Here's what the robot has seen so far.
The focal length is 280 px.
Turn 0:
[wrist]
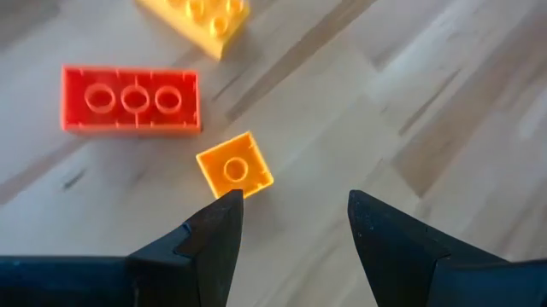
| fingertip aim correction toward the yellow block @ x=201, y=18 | Left by 5.3 cm and up by 7.6 cm |
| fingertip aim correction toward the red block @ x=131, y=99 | Left by 8.6 cm and up by 3.4 cm |
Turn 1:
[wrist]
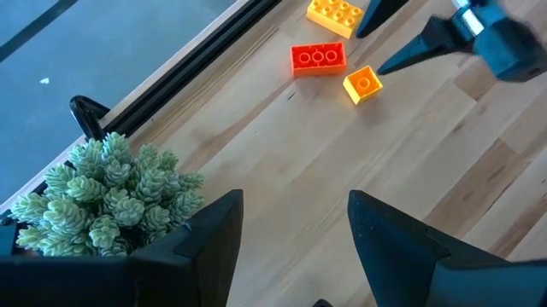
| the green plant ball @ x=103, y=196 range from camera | 20.9 cm |
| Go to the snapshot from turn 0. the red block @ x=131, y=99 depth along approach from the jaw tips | 4.9 cm |
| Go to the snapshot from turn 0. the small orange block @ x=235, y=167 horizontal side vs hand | Left |
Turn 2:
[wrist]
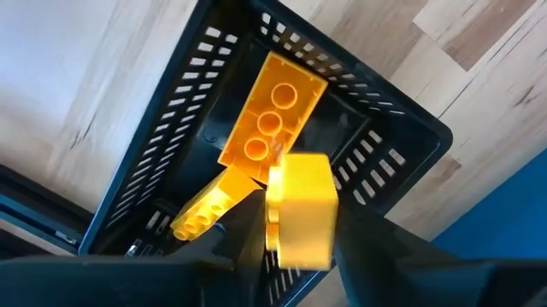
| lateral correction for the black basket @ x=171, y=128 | Left |
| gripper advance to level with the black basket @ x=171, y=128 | 3.7 cm |
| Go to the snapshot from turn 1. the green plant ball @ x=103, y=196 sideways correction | Left by 14.1 cm |
